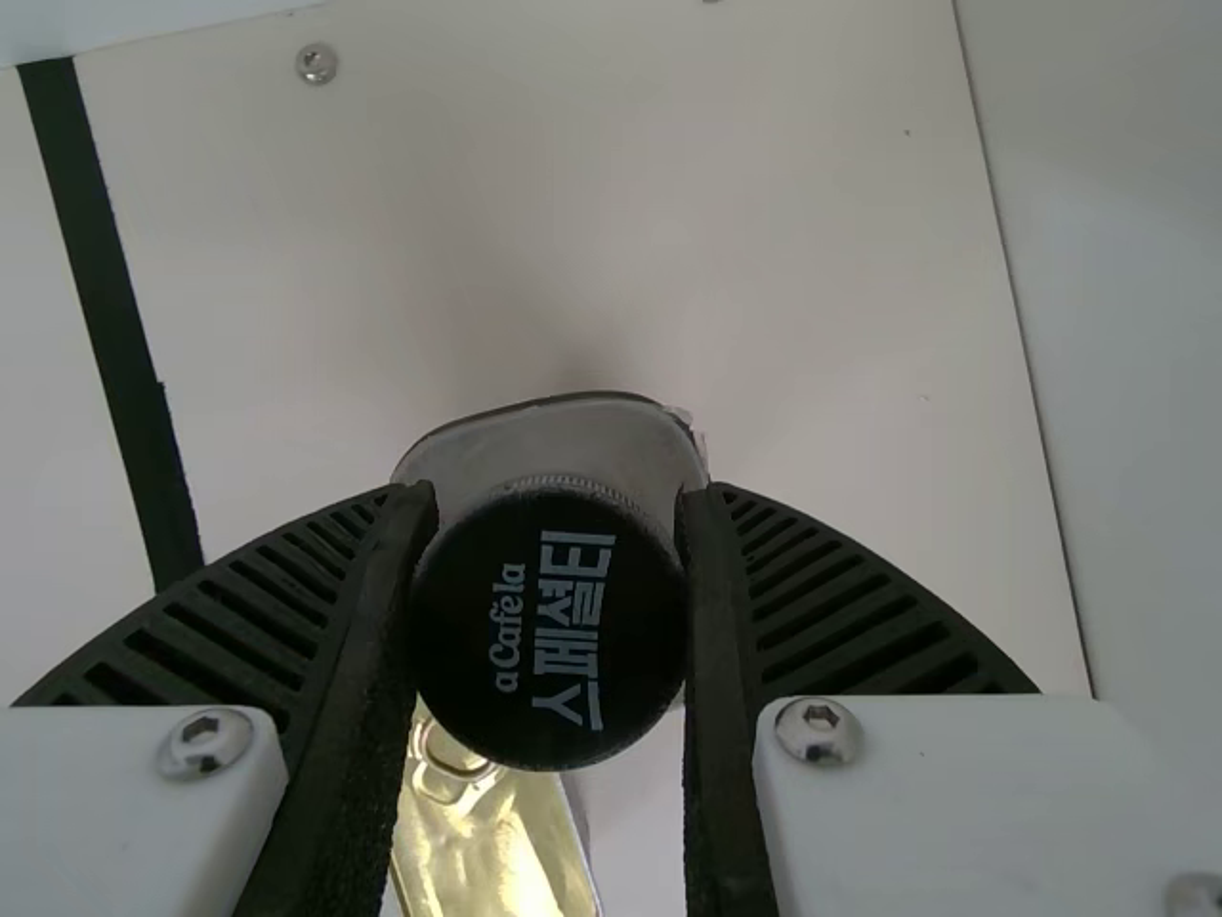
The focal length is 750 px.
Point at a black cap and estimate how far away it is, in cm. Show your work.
Pixel: (548, 597)
Edges: (547, 476), (547, 768)
Size in the image = 768 - 476 = 292 px
Real size ≈ 3.7 cm
Depth = focal length · real size / size in the image = 750 · 3.7 / 292 = 9.5 cm
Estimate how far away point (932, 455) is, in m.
0.266
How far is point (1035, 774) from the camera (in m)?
0.058
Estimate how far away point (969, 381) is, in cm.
26.6
